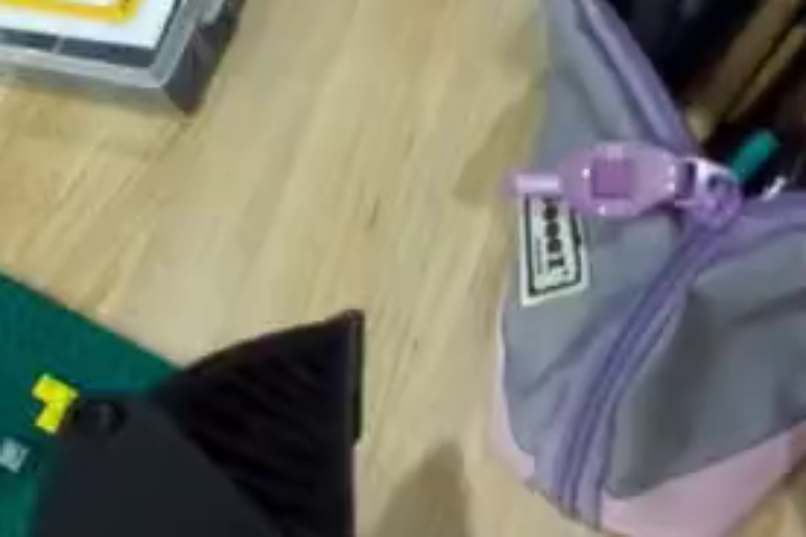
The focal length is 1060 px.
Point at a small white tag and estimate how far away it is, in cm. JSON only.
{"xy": [556, 264], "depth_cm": 27.8}
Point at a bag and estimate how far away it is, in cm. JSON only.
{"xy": [678, 307], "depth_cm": 24.6}
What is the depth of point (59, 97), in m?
0.432
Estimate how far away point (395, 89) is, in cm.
38.4
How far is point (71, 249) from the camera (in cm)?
40.0
